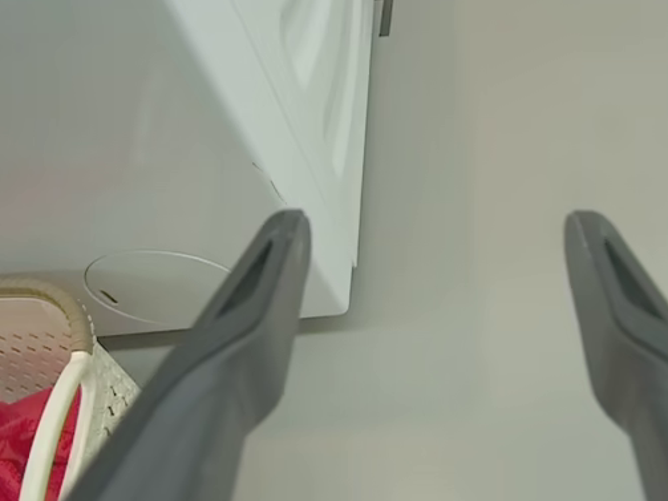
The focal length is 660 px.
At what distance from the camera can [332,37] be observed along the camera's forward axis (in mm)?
527

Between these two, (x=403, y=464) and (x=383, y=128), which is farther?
(x=383, y=128)

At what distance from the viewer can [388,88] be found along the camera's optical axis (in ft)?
2.145

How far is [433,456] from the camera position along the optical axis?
0.428 m

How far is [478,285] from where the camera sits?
19.48 inches

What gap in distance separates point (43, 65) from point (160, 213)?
10.7 cm

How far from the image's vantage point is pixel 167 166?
0.355 m

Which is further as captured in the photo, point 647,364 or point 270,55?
point 270,55

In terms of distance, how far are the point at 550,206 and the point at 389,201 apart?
137mm

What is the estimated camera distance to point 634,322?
0.086 m

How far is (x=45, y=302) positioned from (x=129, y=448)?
37.0 centimetres

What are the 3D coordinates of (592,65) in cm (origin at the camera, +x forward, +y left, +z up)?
(60.2, -25.1, 18.0)

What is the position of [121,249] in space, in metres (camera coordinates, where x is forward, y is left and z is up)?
(0.415, 0.128, 0.002)

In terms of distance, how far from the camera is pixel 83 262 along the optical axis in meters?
0.427

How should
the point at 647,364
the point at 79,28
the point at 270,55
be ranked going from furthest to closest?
the point at 270,55
the point at 79,28
the point at 647,364

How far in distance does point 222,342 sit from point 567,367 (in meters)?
0.400

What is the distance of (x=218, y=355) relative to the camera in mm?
81

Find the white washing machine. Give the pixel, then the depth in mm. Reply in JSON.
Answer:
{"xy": [120, 27], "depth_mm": 284}
